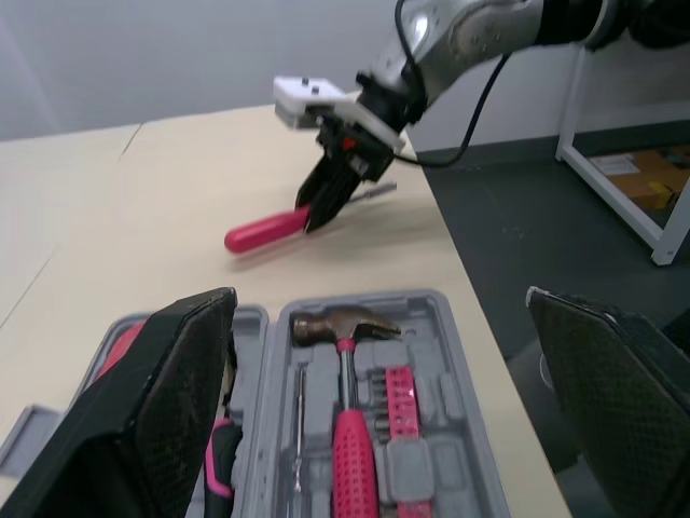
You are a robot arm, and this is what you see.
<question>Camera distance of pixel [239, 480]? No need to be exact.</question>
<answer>About 217 mm.</answer>
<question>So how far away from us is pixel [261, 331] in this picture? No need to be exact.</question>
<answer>Its depth is about 294 mm.</answer>
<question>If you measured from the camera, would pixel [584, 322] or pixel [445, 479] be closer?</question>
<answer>Closer: pixel [584, 322]</answer>
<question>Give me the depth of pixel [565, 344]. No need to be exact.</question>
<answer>Somewhere near 87 mm.</answer>
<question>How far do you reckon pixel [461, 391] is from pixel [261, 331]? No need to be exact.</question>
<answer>137 mm or so.</answer>
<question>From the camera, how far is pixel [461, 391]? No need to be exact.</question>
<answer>Estimated at 246 mm.</answer>
